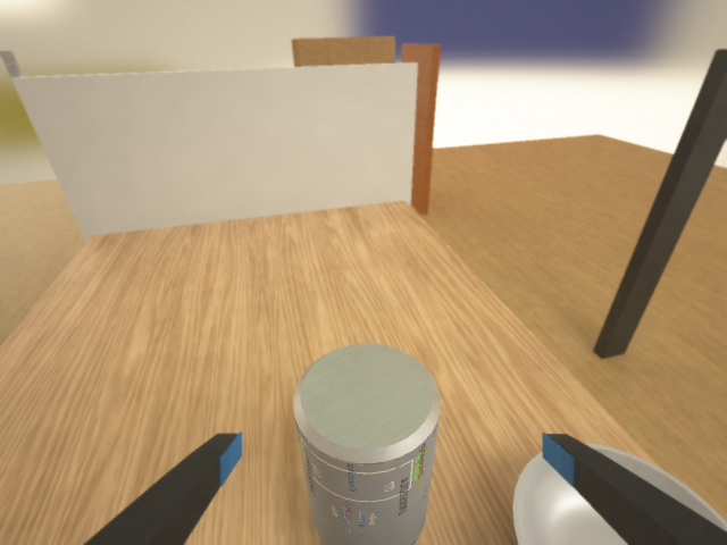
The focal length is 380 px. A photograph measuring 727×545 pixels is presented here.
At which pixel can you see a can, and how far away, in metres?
(367,443), 0.163 metres

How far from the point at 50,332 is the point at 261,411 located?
0.27 meters

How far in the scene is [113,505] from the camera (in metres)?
0.25

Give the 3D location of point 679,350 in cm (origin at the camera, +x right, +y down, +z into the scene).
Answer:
(139.7, 34.4, 166.2)

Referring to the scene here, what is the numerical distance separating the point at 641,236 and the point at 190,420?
1.57m

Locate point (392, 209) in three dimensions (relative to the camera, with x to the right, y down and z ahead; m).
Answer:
(0.051, -0.112, 0.669)

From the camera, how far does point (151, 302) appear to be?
0.44 meters

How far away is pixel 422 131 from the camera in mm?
2725

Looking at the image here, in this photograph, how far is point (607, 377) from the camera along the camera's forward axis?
5.046 feet

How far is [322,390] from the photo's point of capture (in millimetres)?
189

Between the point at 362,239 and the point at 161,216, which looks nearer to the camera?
the point at 362,239

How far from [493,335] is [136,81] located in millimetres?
563

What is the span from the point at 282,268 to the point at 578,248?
8.176 feet

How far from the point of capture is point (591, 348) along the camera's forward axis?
168.4 cm

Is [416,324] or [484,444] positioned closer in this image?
[484,444]

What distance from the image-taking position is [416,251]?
0.54 metres

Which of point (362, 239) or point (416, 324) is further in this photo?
point (362, 239)

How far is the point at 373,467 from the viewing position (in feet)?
0.53
